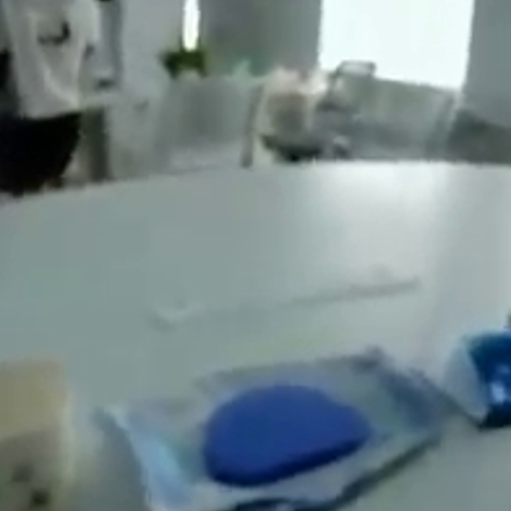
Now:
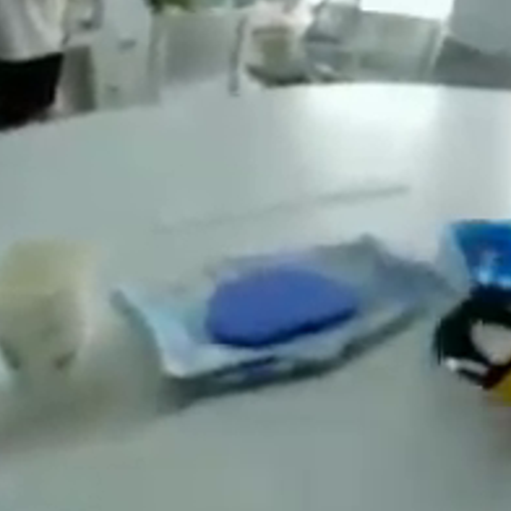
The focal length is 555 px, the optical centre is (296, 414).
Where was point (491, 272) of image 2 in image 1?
[505, 388]
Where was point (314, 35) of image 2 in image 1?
[328, 104]
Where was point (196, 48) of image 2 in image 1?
[210, 116]
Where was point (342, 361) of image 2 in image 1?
[346, 501]
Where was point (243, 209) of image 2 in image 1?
[247, 310]
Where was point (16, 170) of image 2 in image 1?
[18, 248]
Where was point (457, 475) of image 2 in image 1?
out of view
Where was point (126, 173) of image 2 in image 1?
[128, 260]
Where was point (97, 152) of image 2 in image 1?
[101, 233]
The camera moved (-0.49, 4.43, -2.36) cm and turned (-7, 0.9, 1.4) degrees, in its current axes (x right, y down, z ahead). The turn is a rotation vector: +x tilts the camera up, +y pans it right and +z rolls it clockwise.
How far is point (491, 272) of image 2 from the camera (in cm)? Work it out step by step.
In image 1: (505, 388)
Lens distortion: too large to triangulate
Estimated depth ≈ 41.6 cm
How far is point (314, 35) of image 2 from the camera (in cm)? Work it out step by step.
In image 1: (328, 104)
Lens distortion: too large to triangulate
Estimated depth ≈ 255.9 cm
